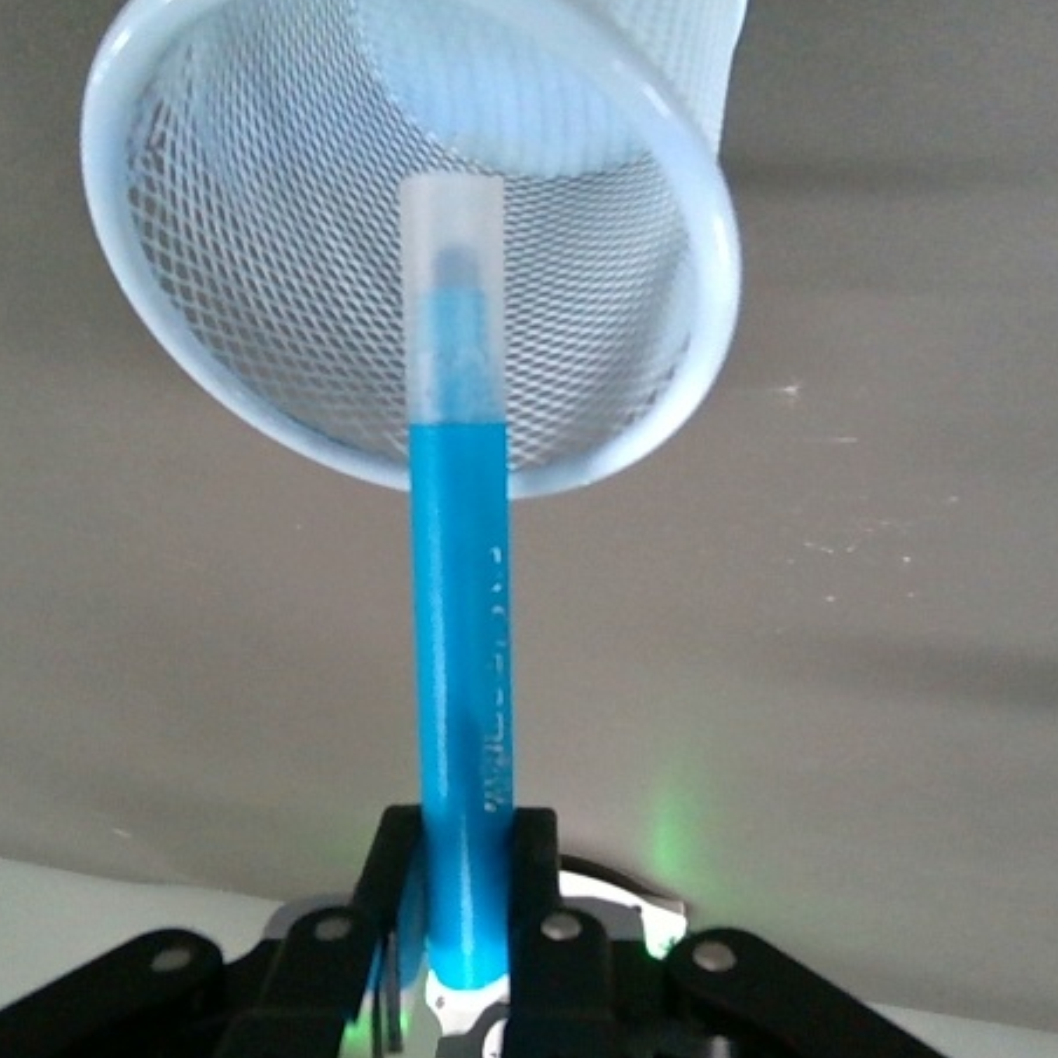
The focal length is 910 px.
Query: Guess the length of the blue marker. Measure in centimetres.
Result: 13
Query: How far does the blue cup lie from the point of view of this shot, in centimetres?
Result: 15
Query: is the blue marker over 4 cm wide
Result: No
